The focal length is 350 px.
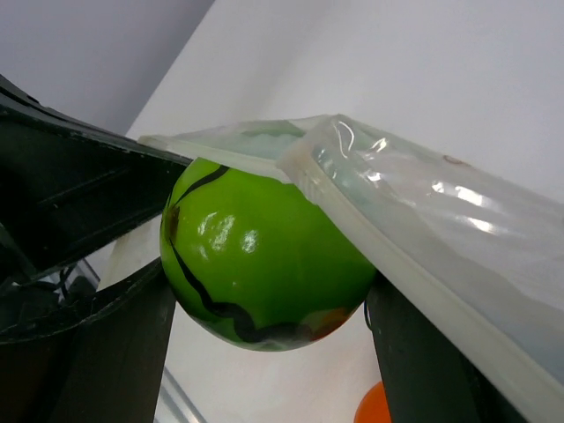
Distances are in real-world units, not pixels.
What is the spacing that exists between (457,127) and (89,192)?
12.83 inches

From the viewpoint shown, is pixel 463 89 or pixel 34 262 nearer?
pixel 34 262

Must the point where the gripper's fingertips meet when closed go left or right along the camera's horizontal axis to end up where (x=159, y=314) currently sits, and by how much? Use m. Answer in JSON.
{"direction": "left", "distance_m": 0.039}

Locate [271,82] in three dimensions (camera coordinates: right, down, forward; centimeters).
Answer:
(-1.4, -18.5, 48.3)

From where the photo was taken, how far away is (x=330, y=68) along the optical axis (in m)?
0.44

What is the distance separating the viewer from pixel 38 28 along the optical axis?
533 millimetres

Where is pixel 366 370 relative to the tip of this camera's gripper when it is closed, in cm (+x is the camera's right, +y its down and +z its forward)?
(7.7, 11.6, 15.1)

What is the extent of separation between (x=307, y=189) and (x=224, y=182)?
0.98 inches

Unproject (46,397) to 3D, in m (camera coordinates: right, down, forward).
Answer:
(-0.044, 0.034, 0.064)

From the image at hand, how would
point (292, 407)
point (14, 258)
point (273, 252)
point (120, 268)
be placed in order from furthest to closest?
point (120, 268) > point (292, 407) > point (14, 258) > point (273, 252)

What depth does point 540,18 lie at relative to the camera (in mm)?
333

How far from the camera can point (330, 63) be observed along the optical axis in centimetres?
44.4

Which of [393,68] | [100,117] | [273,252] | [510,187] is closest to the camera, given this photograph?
[273,252]

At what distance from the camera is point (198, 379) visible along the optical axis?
14.85 inches

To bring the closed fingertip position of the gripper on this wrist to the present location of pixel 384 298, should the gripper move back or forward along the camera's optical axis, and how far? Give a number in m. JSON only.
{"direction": "back", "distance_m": 0.027}

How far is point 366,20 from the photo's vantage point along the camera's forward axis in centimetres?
44.0

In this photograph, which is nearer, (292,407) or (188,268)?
(188,268)

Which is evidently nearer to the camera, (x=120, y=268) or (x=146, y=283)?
(x=146, y=283)

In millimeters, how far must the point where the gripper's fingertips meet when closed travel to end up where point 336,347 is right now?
206

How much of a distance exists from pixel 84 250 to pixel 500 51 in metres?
0.40

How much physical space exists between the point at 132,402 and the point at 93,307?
34 millimetres

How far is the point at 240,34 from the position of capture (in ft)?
1.83

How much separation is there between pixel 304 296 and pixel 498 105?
0.32 m

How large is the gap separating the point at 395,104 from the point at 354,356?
264 mm

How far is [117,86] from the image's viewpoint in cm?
64.9

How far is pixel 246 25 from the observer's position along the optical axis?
56.0 centimetres

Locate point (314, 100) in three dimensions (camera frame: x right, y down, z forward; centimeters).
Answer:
(4.1, -14.3, 43.5)
